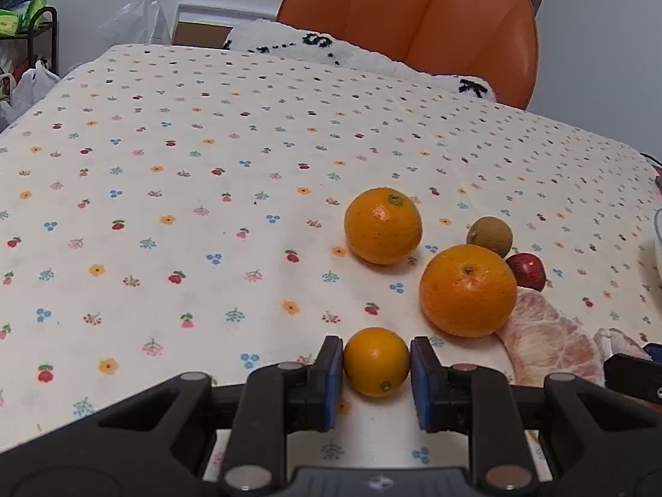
camera-frame move from the brown round fruit at pixel x=488, y=232 to the red fruit at pixel x=527, y=270: 0.017 m to the right, 0.020 m down and 0.018 m back
In order to be centred horizontally, the small orange fruit at pixel x=468, y=286 would have to be shifted to the left.
